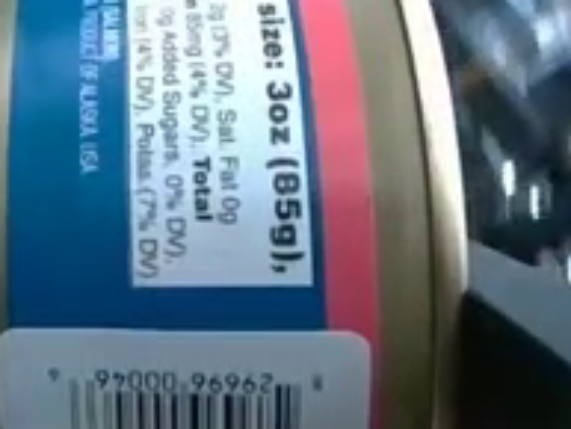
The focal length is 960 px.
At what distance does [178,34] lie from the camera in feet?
0.302

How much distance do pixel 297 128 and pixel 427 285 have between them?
17 mm

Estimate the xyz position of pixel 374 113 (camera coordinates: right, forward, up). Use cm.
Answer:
(0.8, 9.0, 0.9)

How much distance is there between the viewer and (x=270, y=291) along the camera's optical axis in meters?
0.087

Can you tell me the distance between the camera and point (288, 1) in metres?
0.095

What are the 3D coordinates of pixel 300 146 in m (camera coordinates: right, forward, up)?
(0.001, 0.089, 0.006)

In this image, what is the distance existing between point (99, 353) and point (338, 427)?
2.2 centimetres

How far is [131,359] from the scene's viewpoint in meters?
0.086

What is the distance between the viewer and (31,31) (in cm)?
9.1

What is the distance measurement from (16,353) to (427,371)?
0.036 metres

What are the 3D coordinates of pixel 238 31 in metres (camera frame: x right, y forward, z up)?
(-0.005, 0.093, 0.018)

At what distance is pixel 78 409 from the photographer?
0.088 meters

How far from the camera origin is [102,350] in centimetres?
8.6

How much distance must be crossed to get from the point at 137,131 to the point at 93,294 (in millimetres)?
15

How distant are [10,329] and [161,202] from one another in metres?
0.018

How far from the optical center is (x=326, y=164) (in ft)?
0.290

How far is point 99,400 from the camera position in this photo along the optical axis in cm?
8.8
